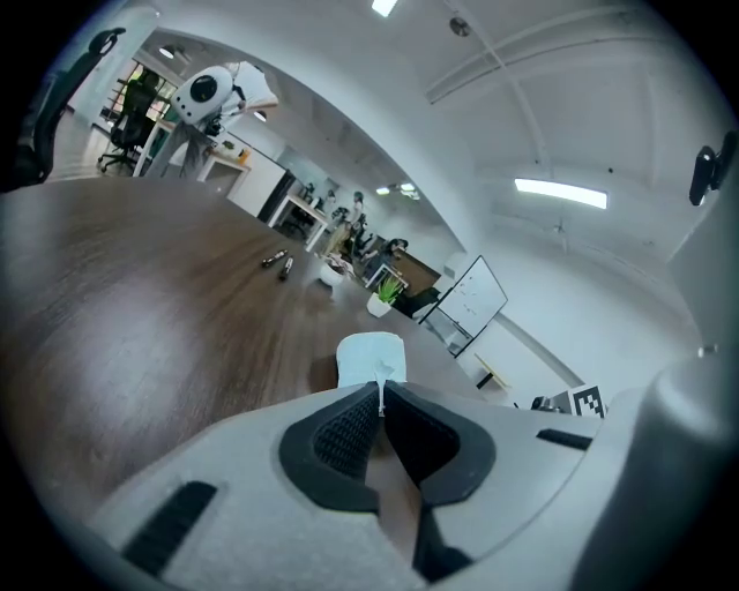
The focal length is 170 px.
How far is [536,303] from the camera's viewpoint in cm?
219.1

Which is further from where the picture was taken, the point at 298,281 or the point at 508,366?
the point at 508,366

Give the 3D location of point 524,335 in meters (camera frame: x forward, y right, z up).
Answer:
(2.186, 2.278, -0.612)

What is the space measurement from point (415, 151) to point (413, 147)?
7.5 cm

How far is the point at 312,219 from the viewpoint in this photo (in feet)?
11.97

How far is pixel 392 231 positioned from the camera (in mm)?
5260

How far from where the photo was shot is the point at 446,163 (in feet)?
7.99

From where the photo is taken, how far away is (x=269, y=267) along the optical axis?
30.6cm

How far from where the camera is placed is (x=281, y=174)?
6.159 feet

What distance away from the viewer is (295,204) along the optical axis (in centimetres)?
316.8

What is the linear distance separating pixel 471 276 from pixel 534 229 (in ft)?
6.41

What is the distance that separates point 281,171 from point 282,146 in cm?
311.5

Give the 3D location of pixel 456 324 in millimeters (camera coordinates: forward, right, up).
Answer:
(2437, 1181, -433)

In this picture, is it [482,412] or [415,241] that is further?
[415,241]

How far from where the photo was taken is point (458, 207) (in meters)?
2.90

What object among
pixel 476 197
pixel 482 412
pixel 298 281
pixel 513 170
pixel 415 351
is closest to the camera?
pixel 482 412

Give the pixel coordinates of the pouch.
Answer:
[372,357]

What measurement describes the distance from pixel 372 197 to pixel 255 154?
355.9cm
